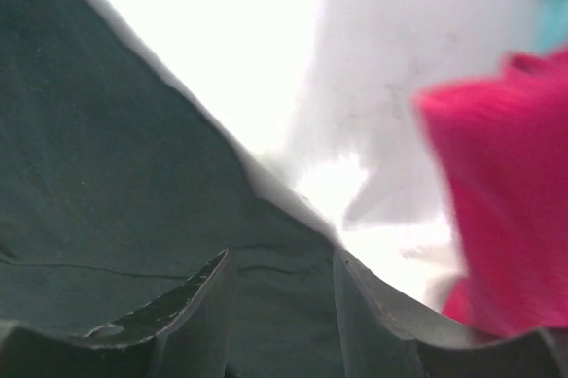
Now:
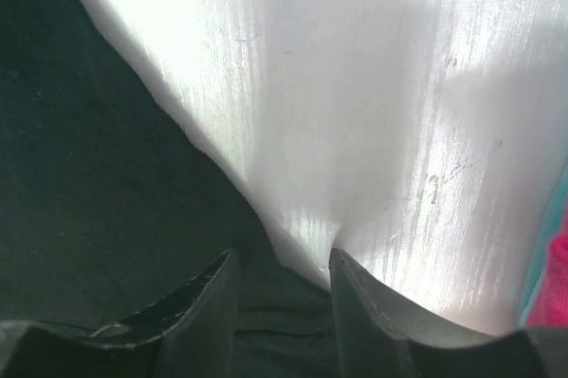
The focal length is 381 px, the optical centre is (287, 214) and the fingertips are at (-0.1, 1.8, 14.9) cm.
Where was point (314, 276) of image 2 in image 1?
[300, 211]
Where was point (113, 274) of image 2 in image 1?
[127, 218]
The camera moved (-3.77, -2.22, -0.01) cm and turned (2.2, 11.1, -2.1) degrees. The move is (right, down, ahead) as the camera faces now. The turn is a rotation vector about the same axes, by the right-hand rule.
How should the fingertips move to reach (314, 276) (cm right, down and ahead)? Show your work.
Same point in image 1: (300, 211)
Lens distortion: small
With the camera's turn undone = (300, 211) rotated by (-2.2, -11.1, 2.1) degrees = (225, 225)
Shift in x = 225 − 314 = -89 px
Pixels from centre = 225 − 287 = -62 px
Depth = (focal length × move right − pixels from centre × move ahead) / shift = (381 × (-3.77) − (-62) × (-0.01)) / (-89) = (-1436.37 − 0.62) / (-89) = -1436.99 / (-89) = 16.1 cm
Right of the camera = (x − centre x) × depth / focal length = (314 − 287) × 16.1 / 381 = 1.1 cm
Down from the camera = (y − centre y) × depth / focal length = (276 − 214) × 16.1 / 381 = 2.6 cm
From the fingertips = (right, down, depth) − fingertips = (1.1, 2.6, 16.1) − (-0.1, 1.8, 14.9) = (1.2, 0.8, 1.2) cm
Between the fingers? maybe
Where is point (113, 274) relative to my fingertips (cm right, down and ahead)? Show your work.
Same point in image 1: (127, 218)
Lens distortion: small
With the camera's turn undone = (127, 218) rotated by (-2.2, -11.1, 2.1) degrees = (31, 226)
Shift in x = 31 − 113 = -82 px
Pixels from centre = 31 − 287 = -256 px
Depth = (focal length × move right − pixels from centre × move ahead) / shift = (381 × (-3.77) − (-256) × (-0.01)) / (-82) = (-1436.37 − 2.56) / (-82) = -1438.93 / (-82) = 17.5 cm
Right of the camera = (x − centre x) × depth / focal length = (113 − 287) × 17.5 / 381 = -8.0 cm
Down from the camera = (y − centre y) × depth / focal length = (274 − 214) × 17.5 / 381 = 2.8 cm
From the fingertips = (right, down, depth) − fingertips = (-8.0, 2.8, 17.5) − (-0.1, 1.8, 14.9) = (-7.9, 1.0, 2.6) cm
Between the fingers? no
